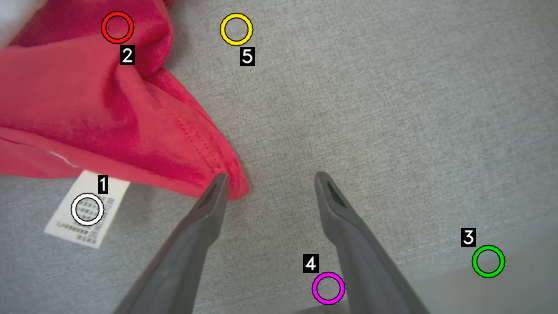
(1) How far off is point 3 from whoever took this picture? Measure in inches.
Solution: 4.5
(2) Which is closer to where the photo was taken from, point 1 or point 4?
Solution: point 1
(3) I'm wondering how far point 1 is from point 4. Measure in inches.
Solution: 4.9
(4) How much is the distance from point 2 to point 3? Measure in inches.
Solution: 9.7
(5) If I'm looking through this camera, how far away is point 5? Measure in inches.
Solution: 5.1
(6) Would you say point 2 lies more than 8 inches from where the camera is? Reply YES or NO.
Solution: NO.
